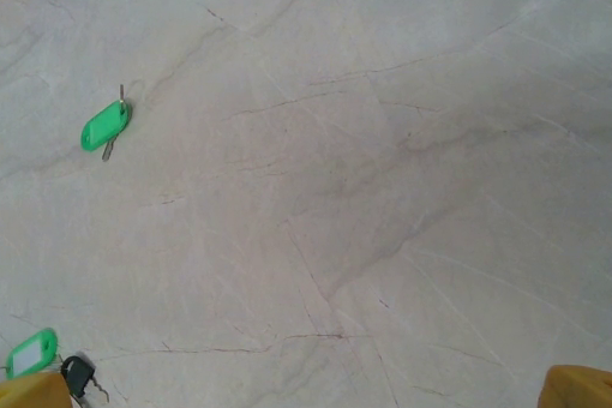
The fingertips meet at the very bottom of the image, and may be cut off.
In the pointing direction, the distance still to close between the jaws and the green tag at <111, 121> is 22.6 centimetres.
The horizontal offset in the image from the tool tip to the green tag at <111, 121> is 12.0 centimetres to the left.
